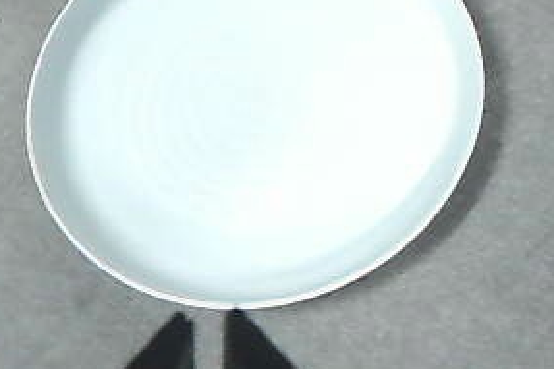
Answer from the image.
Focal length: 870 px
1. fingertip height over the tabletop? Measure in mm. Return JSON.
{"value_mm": 203}
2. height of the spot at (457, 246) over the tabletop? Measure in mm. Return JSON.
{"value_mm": 0}
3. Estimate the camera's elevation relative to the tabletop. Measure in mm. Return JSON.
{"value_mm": 324}
